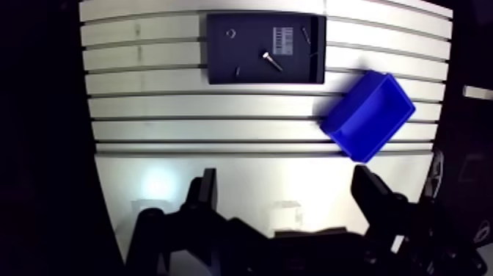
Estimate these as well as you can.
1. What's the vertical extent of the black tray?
3.0 cm
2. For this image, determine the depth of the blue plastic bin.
53.6 cm
